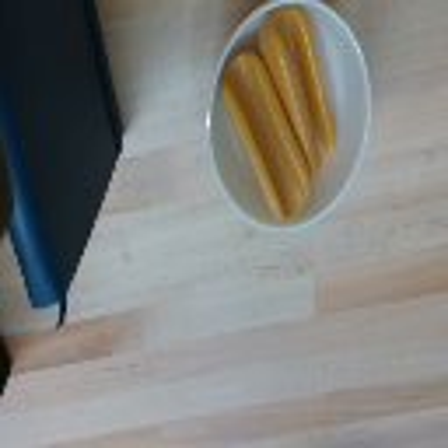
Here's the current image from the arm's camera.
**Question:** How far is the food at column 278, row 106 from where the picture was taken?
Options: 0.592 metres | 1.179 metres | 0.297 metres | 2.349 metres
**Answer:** 0.297 metres

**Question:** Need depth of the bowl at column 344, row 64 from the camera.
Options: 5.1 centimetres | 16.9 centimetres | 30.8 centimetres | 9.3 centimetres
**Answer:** 30.8 centimetres

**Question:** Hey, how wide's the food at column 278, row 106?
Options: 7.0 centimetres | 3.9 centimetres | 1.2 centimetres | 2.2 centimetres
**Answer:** 7.0 centimetres

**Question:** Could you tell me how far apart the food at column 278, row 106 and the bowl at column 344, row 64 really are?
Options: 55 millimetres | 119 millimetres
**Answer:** 55 millimetres

